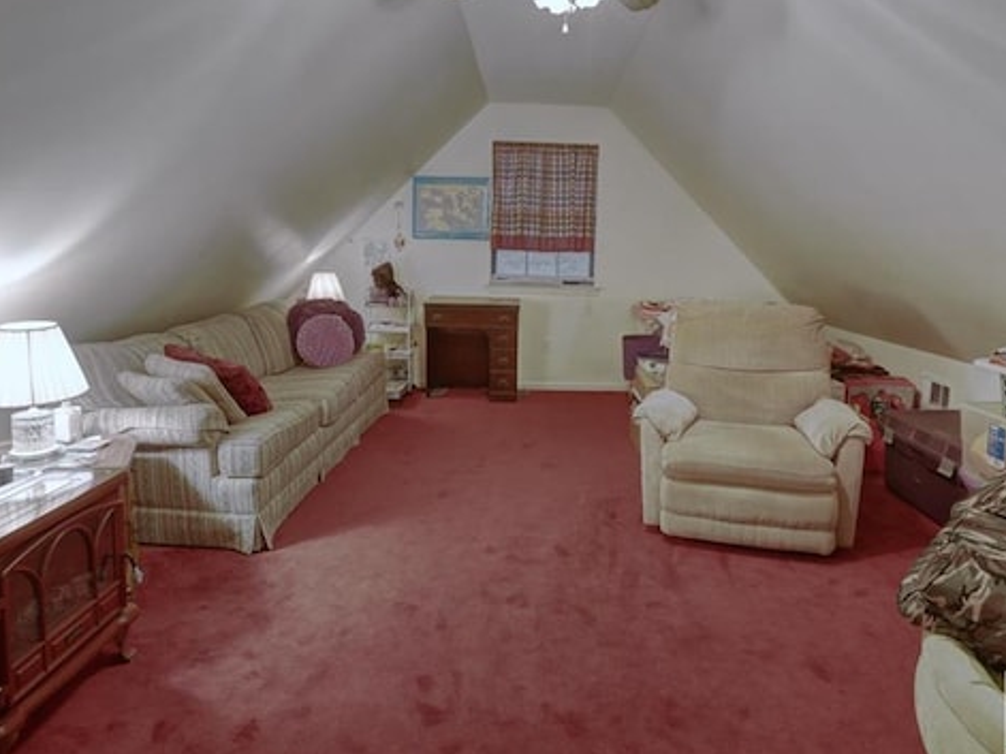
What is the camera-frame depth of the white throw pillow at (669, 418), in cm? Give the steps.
Edge pixels: (644, 397), (687, 428)
True span across the line of sight: about 25.0 cm
Span in pixels = sqrt((687 - 644)^2 + (428 - 397)^2) = 53 px
Focal length: about 630 px
Distance from the camera = focal length * true span / span in pixels = 630 * 25.0 / 53 = 297.2 cm
